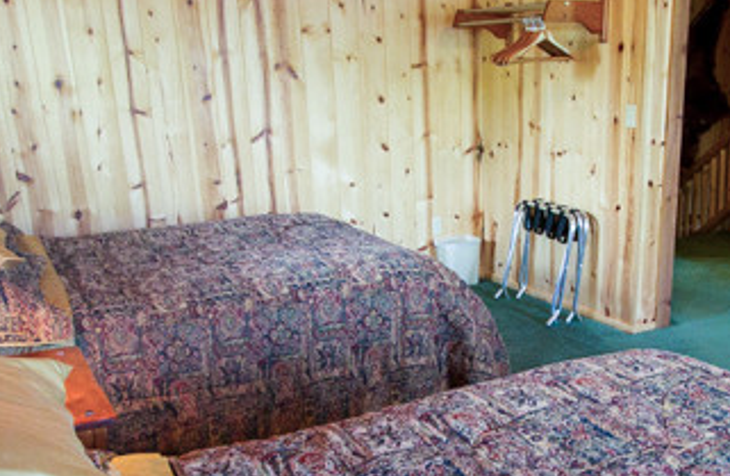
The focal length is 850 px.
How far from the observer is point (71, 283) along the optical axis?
3.40 meters

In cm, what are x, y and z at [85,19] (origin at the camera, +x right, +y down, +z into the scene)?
(-138, -107, 484)

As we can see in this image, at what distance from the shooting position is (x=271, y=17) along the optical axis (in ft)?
17.0

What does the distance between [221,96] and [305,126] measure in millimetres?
511

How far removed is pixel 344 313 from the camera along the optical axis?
10.5 feet

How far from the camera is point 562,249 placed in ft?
16.8

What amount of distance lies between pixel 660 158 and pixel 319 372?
2.40 m

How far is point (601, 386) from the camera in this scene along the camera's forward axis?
207 cm

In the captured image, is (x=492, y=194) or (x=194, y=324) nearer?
(x=194, y=324)

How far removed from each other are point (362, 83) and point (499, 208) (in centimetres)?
119

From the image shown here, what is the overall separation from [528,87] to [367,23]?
1.04 metres

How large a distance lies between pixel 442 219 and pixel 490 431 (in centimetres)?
400

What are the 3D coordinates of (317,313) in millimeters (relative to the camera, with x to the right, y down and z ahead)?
(-162, 283, 3166)

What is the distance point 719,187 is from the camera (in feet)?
23.7

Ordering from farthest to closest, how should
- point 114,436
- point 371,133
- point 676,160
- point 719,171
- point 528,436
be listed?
point 719,171, point 371,133, point 676,160, point 114,436, point 528,436

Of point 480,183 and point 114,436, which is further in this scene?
point 480,183

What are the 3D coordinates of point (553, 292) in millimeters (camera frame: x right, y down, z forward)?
(1192, 344, 5256)

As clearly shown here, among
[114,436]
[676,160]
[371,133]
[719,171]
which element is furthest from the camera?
[719,171]

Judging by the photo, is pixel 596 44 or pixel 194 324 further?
pixel 596 44

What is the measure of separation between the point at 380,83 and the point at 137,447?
318cm

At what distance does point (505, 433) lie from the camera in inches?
71.8

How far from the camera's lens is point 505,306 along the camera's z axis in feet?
17.2

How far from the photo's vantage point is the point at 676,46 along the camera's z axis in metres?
4.44
